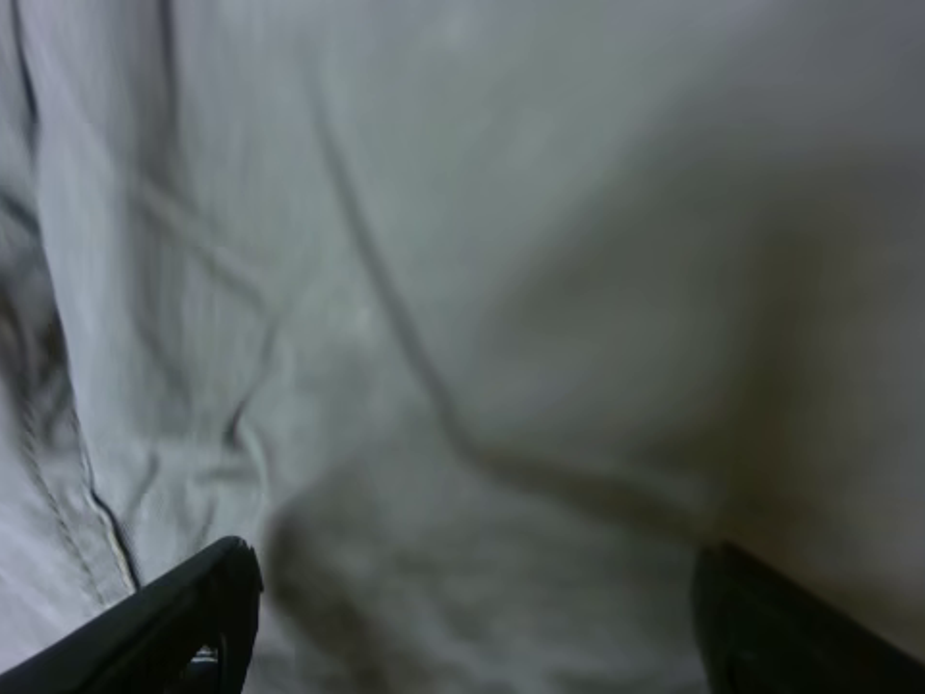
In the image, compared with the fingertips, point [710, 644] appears lower.
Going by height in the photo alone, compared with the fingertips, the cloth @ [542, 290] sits higher.
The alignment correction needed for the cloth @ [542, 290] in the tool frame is 0.012 m right and 0.033 m up.
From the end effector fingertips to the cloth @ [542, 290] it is 0.050 m.
